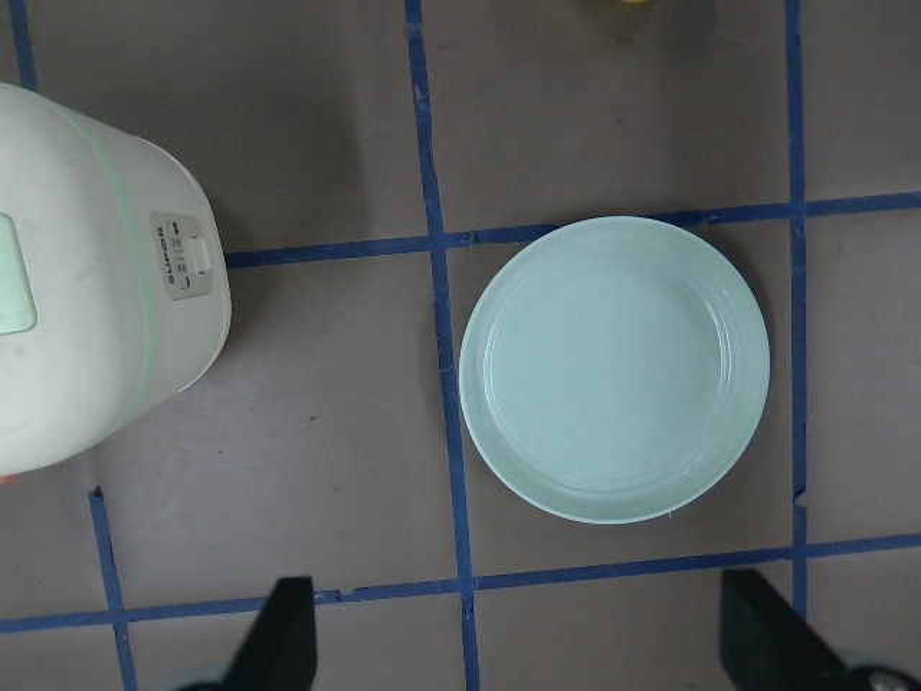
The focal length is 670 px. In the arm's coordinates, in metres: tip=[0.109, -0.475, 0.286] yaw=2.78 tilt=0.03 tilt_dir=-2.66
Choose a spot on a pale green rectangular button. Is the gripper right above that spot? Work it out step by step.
Pale green rectangular button: at (17, 308)
Where the gripper would land: (473, 397)
Offset right in the picture ≈ -0.180 m
Offset up in the picture ≈ 0.068 m
Picture right, in the arm's axes = (cos(yaw), sin(yaw)) = (cos(2.78), sin(2.78)) = (-0.935, 0.354)
Picture up, in the arm's axes = (-sin(yaw), cos(yaw)) = (-0.354, -0.935)
Move = offset right × picture right + offset up × picture up = -0.180 × (-0.935, 0.354) + 0.068 × (-0.354, -0.935) = (0.144, -0.127) m
Goal = tip + move = (0.109, -0.475) + (0.144, -0.127) = (0.253, -0.602) m
Distance to move = √(0.144² + (-0.127)²) = 0.192 m
Lined up (within 0.02 m)? 0.192 ≥ 0.02, so no
